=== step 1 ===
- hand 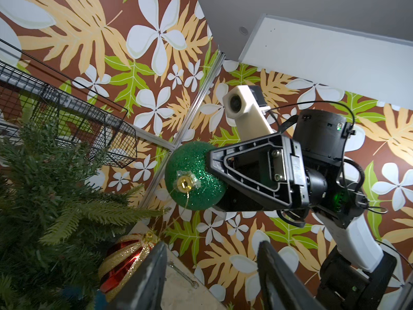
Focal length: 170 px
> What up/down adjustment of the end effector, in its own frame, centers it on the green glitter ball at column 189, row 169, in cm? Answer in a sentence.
Seen from the wrist camera, the green glitter ball at column 189, row 169 sits off the gripper axis vertically, at 1.9 centimeters up.
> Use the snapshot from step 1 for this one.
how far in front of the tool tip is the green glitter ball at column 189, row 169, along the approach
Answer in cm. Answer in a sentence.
The approach depth from the fingertips to the green glitter ball at column 189, row 169 is about 4.9 centimeters.
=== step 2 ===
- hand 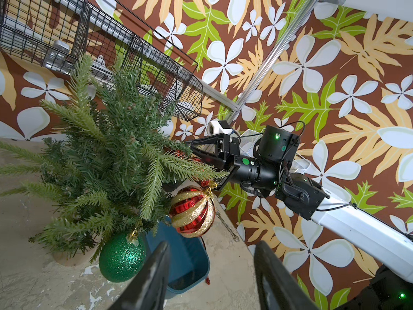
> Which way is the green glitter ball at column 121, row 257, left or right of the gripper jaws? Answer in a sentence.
Relative to my fingers, the green glitter ball at column 121, row 257 is on my left.
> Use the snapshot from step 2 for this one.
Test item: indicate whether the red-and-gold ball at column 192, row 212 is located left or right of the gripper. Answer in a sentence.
The lateral correction needed for the red-and-gold ball at column 192, row 212 is to the left.
